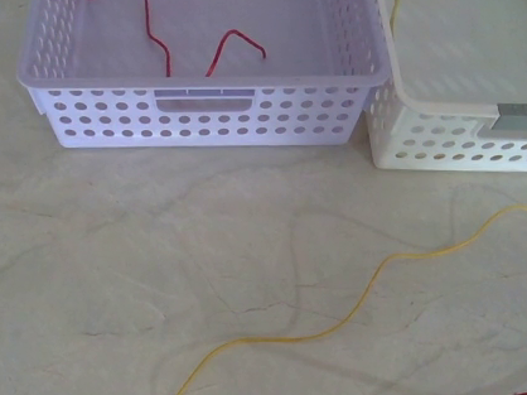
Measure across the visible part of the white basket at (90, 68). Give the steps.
True size ~ 25.1 cm
Opposite edges: (23, 53), (386, 53)
Apparent size = 386 - 23 = 363 px
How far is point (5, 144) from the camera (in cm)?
40.7
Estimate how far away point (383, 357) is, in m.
0.331
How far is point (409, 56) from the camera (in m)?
0.449
